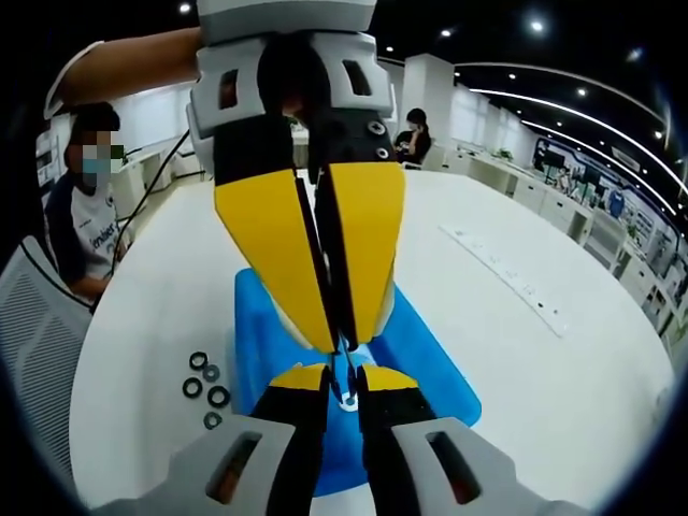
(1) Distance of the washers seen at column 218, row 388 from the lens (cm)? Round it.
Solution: 14 centimetres
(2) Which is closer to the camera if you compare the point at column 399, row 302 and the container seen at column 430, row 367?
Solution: The container seen at column 430, row 367
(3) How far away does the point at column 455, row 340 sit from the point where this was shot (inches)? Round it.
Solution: 8 inches
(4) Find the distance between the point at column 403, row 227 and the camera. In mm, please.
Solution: 379 millimetres
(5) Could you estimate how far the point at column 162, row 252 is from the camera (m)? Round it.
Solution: 0.27 metres
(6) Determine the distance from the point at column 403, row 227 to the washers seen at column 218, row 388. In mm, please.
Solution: 350 millimetres
